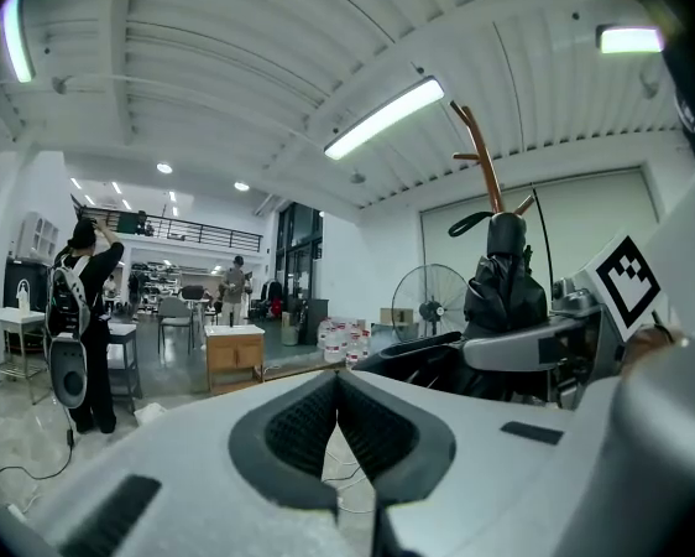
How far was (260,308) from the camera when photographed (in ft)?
19.360

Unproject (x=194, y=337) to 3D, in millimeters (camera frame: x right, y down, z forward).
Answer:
(-2435, 950, 2372)

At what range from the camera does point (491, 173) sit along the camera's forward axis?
0.391 meters

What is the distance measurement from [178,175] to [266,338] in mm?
5440

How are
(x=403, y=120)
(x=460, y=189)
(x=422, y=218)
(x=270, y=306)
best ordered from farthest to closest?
1. (x=270, y=306)
2. (x=422, y=218)
3. (x=460, y=189)
4. (x=403, y=120)

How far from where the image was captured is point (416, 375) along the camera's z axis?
0.536 ft

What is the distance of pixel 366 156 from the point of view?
2149mm

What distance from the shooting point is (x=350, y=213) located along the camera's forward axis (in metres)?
3.436

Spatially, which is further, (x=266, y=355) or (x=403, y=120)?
(x=266, y=355)

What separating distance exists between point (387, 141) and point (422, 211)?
4.521 feet

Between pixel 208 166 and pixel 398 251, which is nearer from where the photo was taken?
pixel 208 166

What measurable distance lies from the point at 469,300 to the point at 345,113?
2.102 m

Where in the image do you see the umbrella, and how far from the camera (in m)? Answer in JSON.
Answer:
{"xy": [505, 287], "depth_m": 0.135}

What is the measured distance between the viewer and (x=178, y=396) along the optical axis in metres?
1.316

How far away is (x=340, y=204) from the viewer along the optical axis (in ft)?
10.631

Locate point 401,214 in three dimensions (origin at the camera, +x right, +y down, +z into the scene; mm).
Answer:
(913, -1073, 3016)

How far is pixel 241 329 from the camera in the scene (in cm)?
181.1

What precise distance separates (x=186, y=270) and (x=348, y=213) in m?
6.537
